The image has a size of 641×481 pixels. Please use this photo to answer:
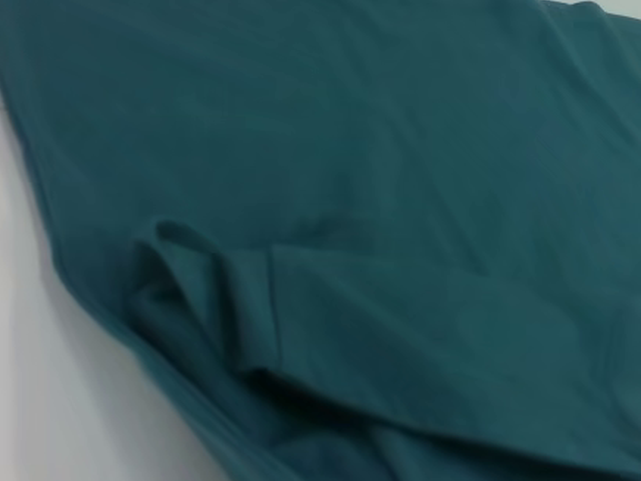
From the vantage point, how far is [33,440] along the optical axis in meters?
0.245

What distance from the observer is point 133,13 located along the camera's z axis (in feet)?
1.294

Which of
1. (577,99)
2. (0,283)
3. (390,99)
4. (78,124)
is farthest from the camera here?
(577,99)

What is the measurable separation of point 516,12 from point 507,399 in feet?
1.063

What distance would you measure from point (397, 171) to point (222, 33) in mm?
103

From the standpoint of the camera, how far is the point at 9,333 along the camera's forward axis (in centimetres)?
26.5

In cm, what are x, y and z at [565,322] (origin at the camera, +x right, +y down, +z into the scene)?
(10.3, 3.5, 37.6)

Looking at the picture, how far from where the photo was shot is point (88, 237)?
30.0cm

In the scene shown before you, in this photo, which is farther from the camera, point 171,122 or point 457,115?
point 457,115

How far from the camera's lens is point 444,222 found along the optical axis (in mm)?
389

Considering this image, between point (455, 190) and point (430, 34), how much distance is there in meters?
0.131

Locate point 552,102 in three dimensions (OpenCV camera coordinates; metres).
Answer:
(0.131, -0.078, 0.510)

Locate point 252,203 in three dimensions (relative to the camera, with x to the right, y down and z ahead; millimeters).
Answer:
(-26, -14, 346)

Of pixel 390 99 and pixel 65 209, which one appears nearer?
pixel 65 209

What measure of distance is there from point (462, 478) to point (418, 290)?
0.081 metres

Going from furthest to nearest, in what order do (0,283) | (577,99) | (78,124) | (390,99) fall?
1. (577,99)
2. (390,99)
3. (78,124)
4. (0,283)

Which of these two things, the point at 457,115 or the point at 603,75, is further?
the point at 603,75

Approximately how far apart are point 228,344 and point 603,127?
1.015 ft

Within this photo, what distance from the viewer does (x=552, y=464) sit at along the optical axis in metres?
0.314

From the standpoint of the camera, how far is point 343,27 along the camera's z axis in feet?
1.528

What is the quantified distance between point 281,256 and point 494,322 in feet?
0.306

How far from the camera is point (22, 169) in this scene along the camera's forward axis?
1.019ft

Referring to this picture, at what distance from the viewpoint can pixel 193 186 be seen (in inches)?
13.36
